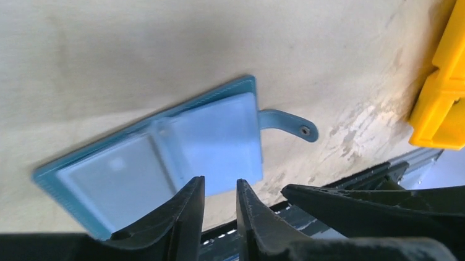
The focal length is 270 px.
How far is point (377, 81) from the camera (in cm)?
31.2
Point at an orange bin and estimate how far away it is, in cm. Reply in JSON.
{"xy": [456, 81], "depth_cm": 31.6}
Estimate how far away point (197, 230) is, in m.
0.126
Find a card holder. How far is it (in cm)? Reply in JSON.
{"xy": [159, 152], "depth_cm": 18.5}
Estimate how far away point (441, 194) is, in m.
0.134
